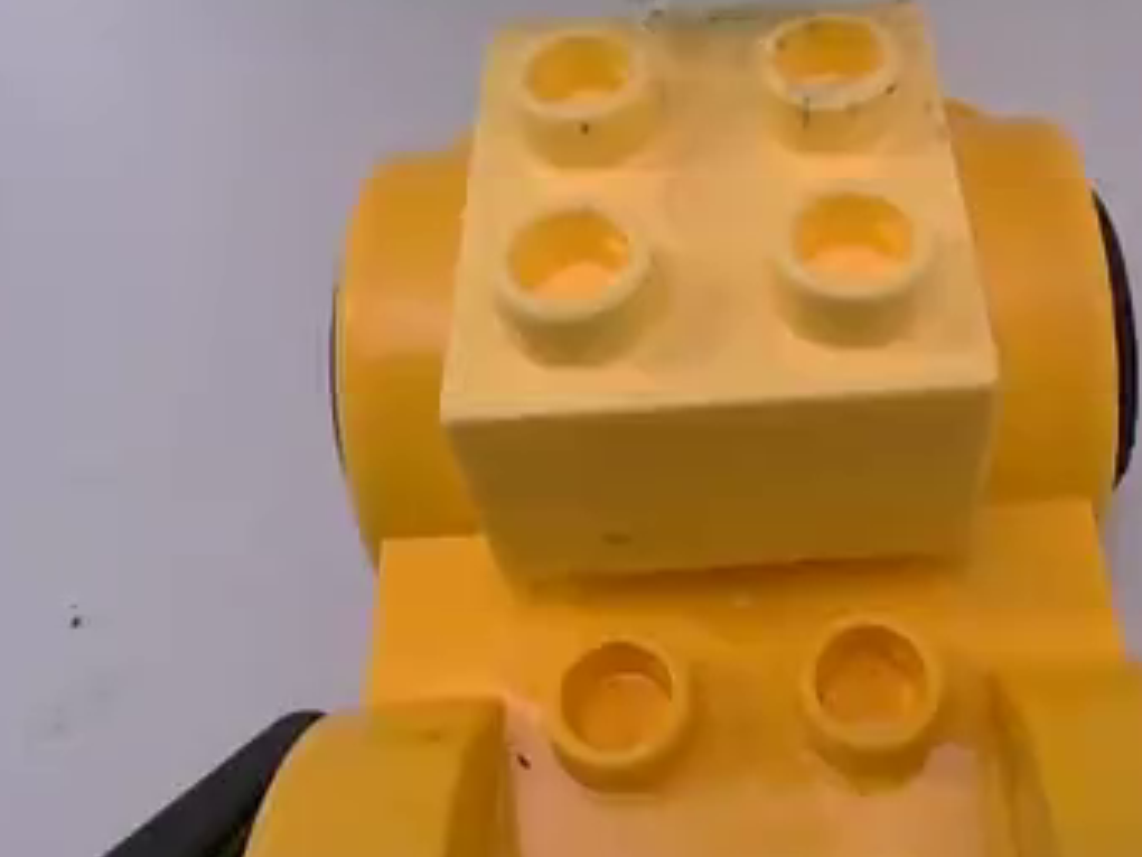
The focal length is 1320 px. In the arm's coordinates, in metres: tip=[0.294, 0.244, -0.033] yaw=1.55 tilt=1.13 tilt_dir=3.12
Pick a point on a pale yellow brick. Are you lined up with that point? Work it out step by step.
Pale yellow brick: pixel (710, 226)
Where the gripper would land if lowered straight down: (776, 784)
Gap right in the image ≈ -0.003 m
Gap up in the image ≈ 0.024 m
Image right, in the arm's axes = (cos(yaw), sin(yaw)) = (cos(1.55), sin(1.55)) = (0.021, 1.000)
Image up, in the arm's axes = (-sin(yaw), cos(yaw)) = (-1.000, 0.021)
Move = gap right × image right + gap up × image up = -0.003 × (0.021, 1.000) + 0.024 × (-1.000, 0.021) = (-0.024, -0.002) m
Goal = tip + move = (0.294, 0.244) + (-0.024, -0.002) = (0.270, 0.242) m
Distance to move = √((-0.024)² + (-0.002)²) = 0.024 m
Lined up (within 0.02 m)? 0.024 ≥ 0.02, so no
